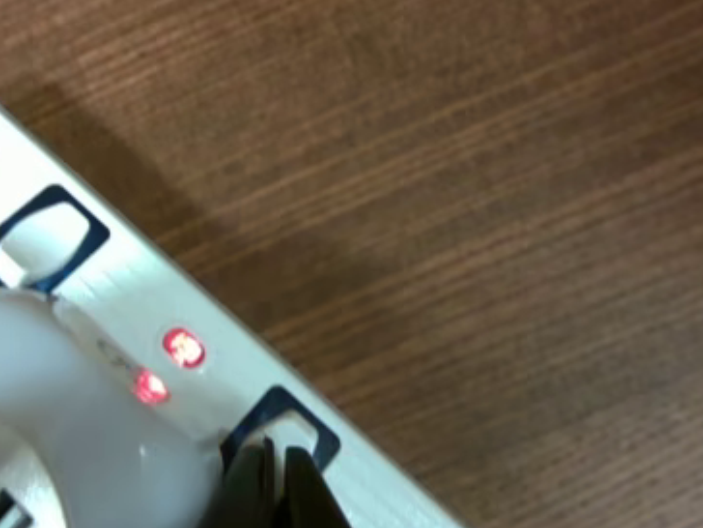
Operator: Give the 3D distance separating pixel (x=692, y=153) and pixel (x=51, y=383). (in millimetres)
Robot: 131
Operator: pixel (x=466, y=403) further than 190 mm from cam
Write 1 for yes and 0 for no.
Robot: 0
Operator: Okay, pixel (x=603, y=347) versus pixel (x=51, y=383): which one's closer to the camera?
Robot: pixel (x=51, y=383)
Operator: Can you tell me which is farther away, pixel (x=302, y=267) or pixel (x=49, y=182)?
Robot: pixel (x=302, y=267)
Operator: Pixel (x=49, y=182) from pixel (x=466, y=403), distance? (in millimetres)
Robot: 90
Operator: Distance between pixel (x=603, y=347) and pixel (x=161, y=80) please
(in millimetres)
Robot: 107
Operator: does the camera sit more than 97 mm from pixel (x=692, y=153)
Write 1 for yes and 0 for no.
Robot: 1
Operator: How far does pixel (x=161, y=80) lie from the point of view of this shot? (in millimetres)
Robot: 132
